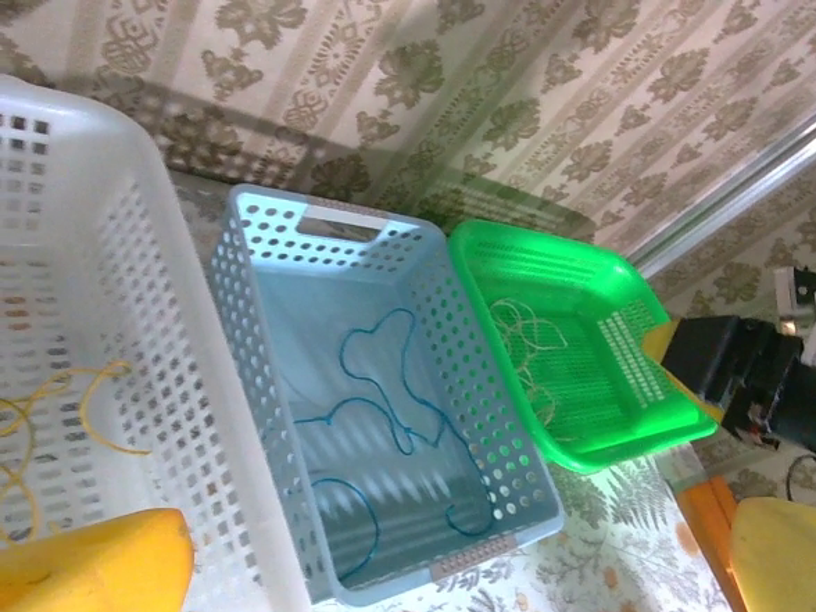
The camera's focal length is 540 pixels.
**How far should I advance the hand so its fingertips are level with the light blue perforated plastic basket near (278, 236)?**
Roughly 359mm ahead of the tips.

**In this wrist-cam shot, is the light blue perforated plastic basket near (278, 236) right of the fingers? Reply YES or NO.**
NO

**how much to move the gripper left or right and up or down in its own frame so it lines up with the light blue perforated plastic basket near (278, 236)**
It's 142mm to the left and 48mm down in the gripper's frame.

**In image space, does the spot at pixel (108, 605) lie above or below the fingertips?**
The spot at pixel (108, 605) appears below the fingertips in the photo.

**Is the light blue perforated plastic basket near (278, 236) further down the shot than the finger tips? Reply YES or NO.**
NO.

